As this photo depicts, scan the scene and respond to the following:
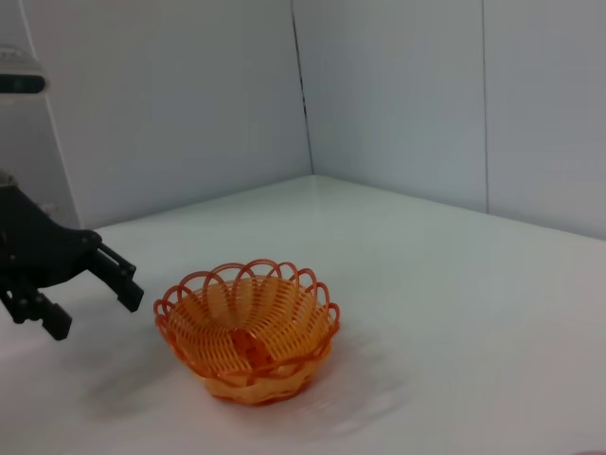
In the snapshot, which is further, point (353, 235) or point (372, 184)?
point (372, 184)

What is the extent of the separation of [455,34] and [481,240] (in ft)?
0.79

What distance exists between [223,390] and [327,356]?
85mm

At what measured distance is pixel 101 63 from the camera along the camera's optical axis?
803mm

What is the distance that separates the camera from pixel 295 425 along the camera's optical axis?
1.125ft

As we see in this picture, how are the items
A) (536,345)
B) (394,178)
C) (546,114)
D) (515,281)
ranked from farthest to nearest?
(394,178)
(546,114)
(515,281)
(536,345)

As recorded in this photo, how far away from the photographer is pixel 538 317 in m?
0.43

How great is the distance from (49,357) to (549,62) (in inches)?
20.64

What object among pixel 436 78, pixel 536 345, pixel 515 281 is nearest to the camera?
pixel 536 345

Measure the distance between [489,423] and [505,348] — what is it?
0.08 meters

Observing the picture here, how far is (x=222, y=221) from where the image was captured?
0.79m

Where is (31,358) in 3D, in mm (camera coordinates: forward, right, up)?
(472, -226, -106)

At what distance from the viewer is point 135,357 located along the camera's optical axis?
0.45m

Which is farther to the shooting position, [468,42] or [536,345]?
[468,42]

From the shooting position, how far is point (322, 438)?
328 mm

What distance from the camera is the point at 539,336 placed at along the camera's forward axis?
0.40m

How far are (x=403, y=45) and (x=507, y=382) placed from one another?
500mm

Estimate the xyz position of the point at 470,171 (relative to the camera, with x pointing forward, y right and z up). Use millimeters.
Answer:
(690, 193, 69)

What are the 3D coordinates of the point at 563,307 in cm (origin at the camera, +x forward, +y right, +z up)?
(43.5, 19.1, -5.9)

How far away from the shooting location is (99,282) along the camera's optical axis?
0.62 metres

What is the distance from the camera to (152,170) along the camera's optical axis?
0.87 metres

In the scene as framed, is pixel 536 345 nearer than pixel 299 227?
Yes

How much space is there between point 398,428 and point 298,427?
0.06 metres
